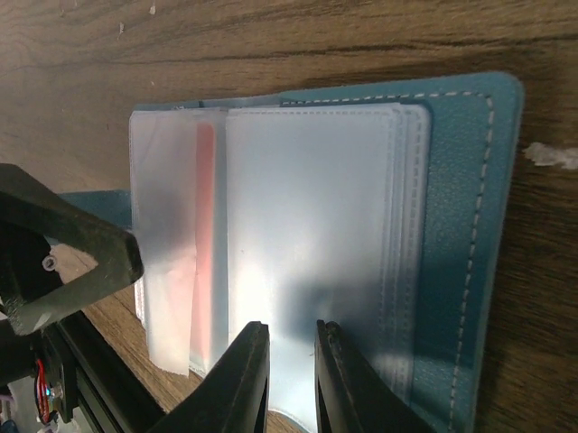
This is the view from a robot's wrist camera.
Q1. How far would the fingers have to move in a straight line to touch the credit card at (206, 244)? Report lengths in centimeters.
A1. 4.9

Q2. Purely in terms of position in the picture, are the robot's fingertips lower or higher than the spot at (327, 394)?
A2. higher

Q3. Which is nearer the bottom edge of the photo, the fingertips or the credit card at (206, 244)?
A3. the fingertips

